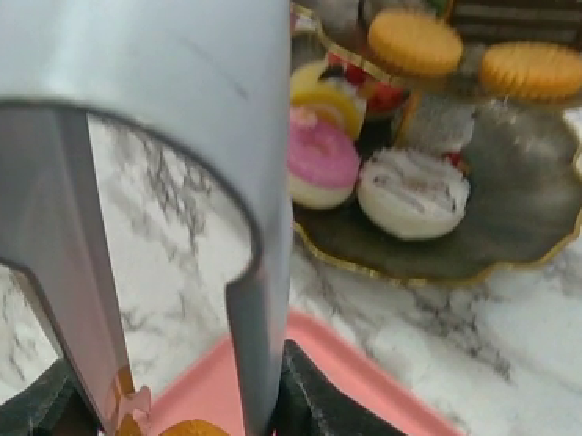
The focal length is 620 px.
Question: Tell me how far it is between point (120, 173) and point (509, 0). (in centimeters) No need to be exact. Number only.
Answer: 26

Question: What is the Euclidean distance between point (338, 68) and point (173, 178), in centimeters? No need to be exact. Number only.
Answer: 13

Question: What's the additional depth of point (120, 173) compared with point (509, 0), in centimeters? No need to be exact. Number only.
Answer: 8

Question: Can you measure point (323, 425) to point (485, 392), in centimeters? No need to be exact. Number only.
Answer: 29

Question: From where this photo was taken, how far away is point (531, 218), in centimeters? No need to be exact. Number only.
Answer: 42

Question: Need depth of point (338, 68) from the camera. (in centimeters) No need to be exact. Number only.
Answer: 42

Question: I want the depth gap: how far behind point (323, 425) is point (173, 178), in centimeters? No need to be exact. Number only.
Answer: 33

